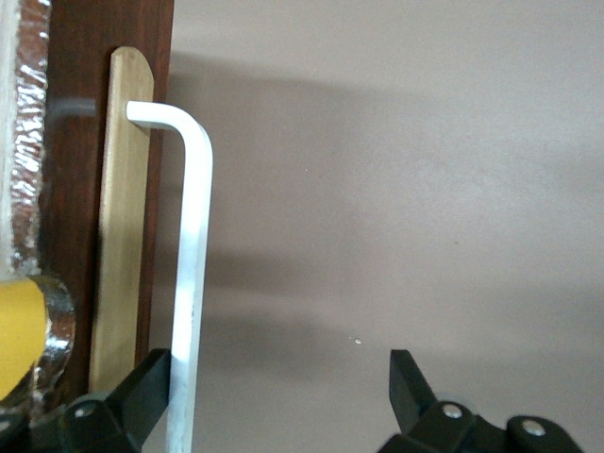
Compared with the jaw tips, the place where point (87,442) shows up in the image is lower.
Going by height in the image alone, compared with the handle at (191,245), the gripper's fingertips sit lower.
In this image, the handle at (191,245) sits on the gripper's left.
